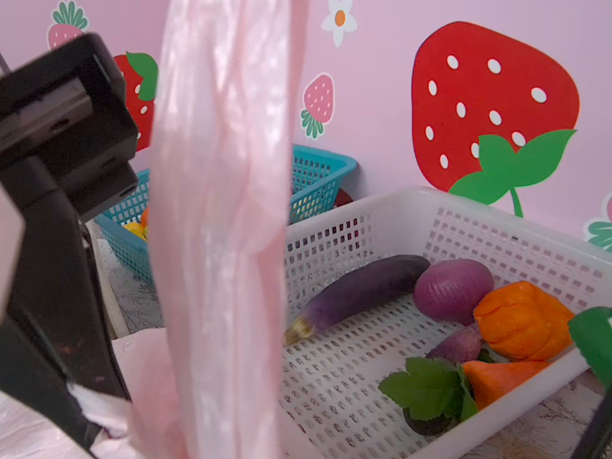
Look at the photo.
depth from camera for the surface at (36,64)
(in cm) Approx. 8.9 cm
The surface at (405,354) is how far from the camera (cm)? Approx. 46.7 cm
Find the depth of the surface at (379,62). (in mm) Approx. 593 mm
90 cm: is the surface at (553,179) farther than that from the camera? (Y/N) N
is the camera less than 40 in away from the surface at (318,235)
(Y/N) Y
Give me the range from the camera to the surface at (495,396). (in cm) Approx. 35.9 cm
